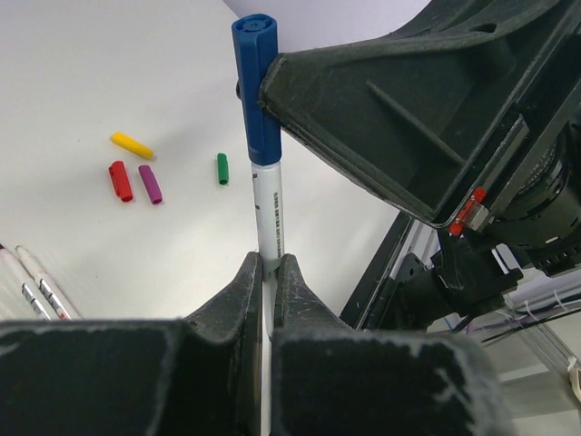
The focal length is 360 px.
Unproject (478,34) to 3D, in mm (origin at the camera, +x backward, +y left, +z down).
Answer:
(-117, -63, -62)

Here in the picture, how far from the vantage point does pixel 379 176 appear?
0.399 feet

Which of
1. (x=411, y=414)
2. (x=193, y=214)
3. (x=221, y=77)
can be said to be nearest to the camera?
(x=411, y=414)

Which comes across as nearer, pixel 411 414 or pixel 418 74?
pixel 411 414

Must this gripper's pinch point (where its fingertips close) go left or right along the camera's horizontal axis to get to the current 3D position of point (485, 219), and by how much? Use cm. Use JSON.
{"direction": "right", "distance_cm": 7.2}

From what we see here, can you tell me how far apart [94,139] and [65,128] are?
2.6 cm

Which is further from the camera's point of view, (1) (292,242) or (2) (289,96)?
(1) (292,242)

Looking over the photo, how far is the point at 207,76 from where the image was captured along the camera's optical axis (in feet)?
1.722

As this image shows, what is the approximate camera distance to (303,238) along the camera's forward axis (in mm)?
456

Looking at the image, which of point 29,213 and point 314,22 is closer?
point 29,213

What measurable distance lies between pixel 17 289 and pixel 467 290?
0.416 m

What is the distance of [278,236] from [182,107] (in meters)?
0.379

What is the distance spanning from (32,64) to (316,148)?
1.273ft

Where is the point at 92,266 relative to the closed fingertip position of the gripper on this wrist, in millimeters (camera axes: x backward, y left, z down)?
(-136, 161, 19)

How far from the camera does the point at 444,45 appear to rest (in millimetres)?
115

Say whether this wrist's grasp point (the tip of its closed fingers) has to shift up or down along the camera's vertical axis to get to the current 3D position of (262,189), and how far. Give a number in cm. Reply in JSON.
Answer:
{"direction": "up", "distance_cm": 2.9}

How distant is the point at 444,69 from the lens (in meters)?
0.122

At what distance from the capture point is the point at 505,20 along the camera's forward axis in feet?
0.385

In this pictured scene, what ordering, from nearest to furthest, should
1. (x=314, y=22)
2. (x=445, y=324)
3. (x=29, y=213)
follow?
(x=29, y=213) < (x=445, y=324) < (x=314, y=22)

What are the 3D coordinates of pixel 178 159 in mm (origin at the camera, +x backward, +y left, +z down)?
(-404, 127, -69)

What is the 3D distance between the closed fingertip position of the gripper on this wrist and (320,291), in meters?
0.284

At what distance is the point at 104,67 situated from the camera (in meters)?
0.413

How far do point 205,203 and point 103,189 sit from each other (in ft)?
0.340

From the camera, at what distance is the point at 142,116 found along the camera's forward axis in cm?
40.7

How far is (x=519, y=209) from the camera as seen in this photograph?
0.597ft

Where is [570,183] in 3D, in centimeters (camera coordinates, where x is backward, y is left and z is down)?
(-18.1, -14.5, -1.9)

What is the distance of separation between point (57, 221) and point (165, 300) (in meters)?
0.109
